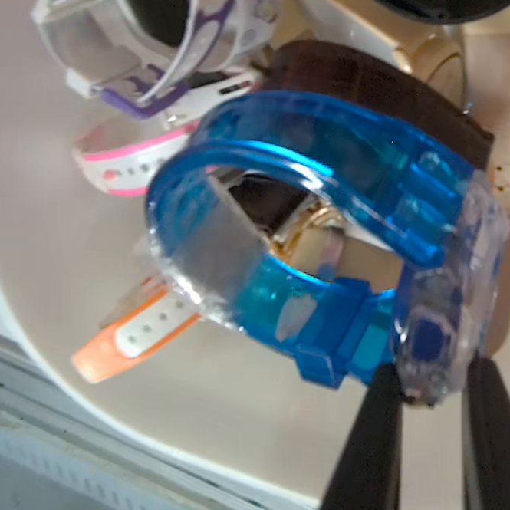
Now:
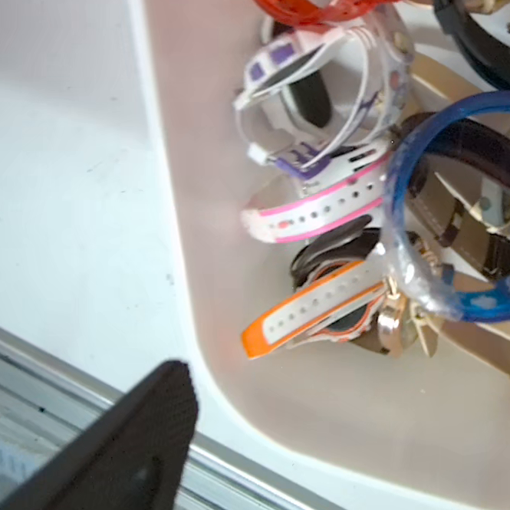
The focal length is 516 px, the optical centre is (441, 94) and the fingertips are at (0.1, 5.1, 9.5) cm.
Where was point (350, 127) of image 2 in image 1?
[194, 48]
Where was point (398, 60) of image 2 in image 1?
out of view
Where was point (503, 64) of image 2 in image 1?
out of view
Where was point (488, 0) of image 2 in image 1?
out of view
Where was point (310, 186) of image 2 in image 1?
[165, 124]
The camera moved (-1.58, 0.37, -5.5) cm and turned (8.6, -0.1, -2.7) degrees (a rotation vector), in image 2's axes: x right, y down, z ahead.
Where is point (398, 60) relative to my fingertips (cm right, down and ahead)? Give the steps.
Same point in image 1: out of view, so can't triangulate
Estimated depth: about 18.0 cm
Right of the camera = (x - centre x) * depth / focal length = (398 - 441) * 18.0 / 516 = -1.5 cm
Down from the camera = (y - centre y) * depth / focal length = (60 - 94) * 18.0 / 516 = -1.2 cm
From the fingertips = (right, down, depth) - fingertips = (-1.5, -1.2, 18.0) - (0.1, 5.1, 9.5) = (-1.6, -6.3, 8.5) cm
If I closed now, would that point be between the fingertips? no
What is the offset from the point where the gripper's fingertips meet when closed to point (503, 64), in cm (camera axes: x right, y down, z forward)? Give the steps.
Same point in image 1: out of view, so can't triangulate
Estimated depth: about 16.5 cm
Right of the camera = (x - centre x) * depth / focal length = (503 - 441) * 16.5 / 516 = 2.0 cm
Down from the camera = (y - centre y) * depth / focal length = (64 - 94) * 16.5 / 516 = -1.0 cm
From the fingertips = (right, down, depth) - fingertips = (2.0, -1.0, 16.5) - (0.1, 5.1, 9.5) = (1.9, -6.1, 7.0) cm
If I closed now, would that point be between the fingertips? no
